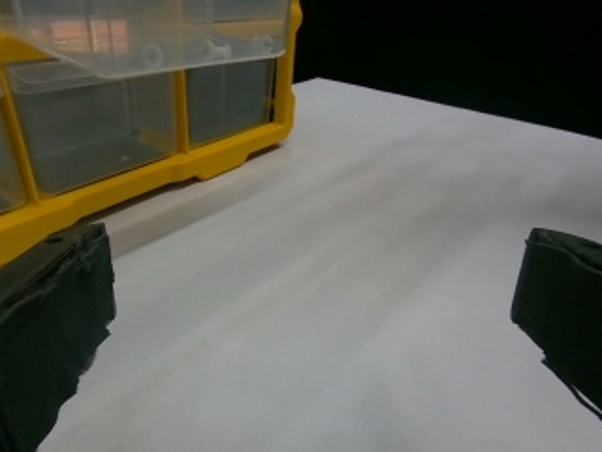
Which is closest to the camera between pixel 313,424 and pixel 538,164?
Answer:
pixel 313,424
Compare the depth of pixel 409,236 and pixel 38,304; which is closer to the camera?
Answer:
pixel 38,304
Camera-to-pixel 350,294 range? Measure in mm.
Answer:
about 240 mm
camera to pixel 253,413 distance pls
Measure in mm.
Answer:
about 169 mm
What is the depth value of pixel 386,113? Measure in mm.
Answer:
about 562 mm
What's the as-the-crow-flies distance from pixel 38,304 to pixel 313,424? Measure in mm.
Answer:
about 135 mm
